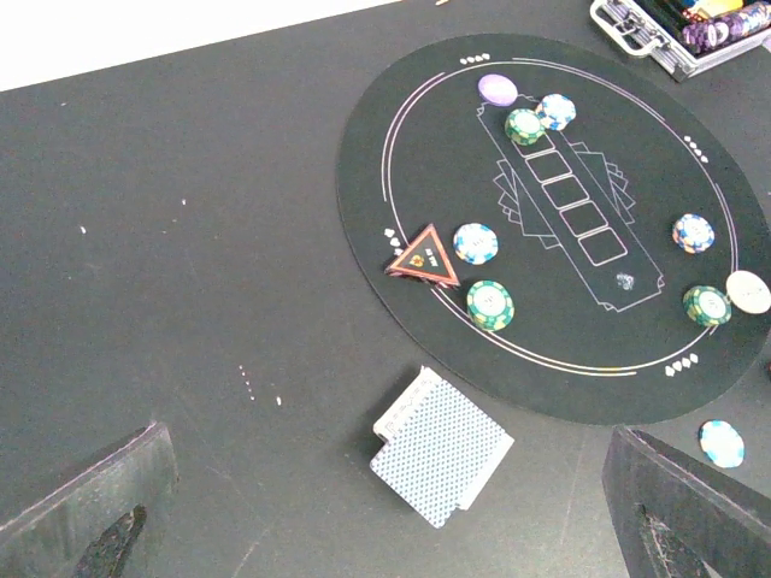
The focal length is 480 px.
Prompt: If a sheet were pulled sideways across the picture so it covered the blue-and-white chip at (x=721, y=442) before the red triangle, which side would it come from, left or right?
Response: right

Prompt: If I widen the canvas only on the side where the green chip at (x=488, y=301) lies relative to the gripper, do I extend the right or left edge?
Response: right

